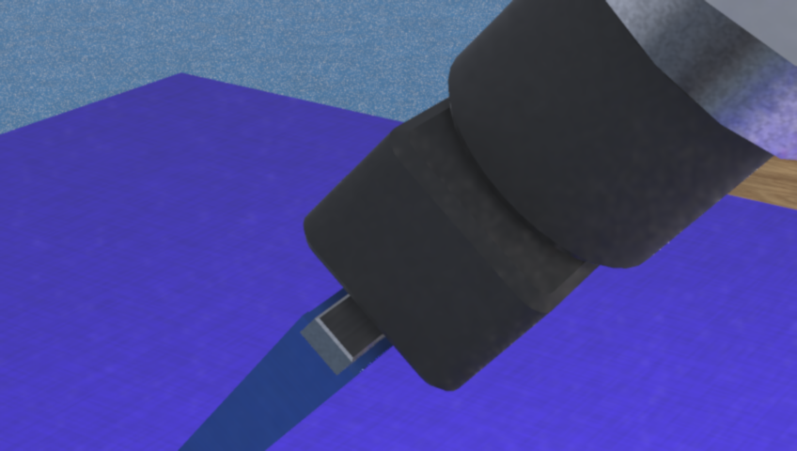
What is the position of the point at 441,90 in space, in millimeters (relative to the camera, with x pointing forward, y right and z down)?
(4553, 116, -366)

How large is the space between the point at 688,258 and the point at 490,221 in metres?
0.96

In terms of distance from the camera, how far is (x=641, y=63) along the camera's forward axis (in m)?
0.31

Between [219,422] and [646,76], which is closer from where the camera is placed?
[646,76]

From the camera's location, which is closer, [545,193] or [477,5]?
[545,193]

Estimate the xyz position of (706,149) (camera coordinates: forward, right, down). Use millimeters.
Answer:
(319, 59, -14)

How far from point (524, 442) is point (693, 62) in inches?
27.89

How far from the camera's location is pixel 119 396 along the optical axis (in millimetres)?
1029

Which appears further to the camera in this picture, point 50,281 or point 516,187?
point 50,281

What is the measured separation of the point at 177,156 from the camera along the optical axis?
1.45 metres

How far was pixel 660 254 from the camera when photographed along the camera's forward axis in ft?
4.18

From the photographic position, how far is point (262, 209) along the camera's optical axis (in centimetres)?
133.9

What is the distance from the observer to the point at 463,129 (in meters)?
0.34

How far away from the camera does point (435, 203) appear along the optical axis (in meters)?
0.33

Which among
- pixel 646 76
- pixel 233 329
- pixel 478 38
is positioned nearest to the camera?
pixel 646 76

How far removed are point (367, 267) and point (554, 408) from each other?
27.95 inches

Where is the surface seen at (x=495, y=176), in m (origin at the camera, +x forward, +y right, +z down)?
(0.333, 0.019, -0.010)

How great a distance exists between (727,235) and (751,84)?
1.03 meters

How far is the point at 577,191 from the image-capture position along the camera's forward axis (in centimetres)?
32.7

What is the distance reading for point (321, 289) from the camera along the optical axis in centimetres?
119.2

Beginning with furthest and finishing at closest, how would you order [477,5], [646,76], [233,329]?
[477,5] > [233,329] > [646,76]

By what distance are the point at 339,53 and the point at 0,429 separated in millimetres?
3940
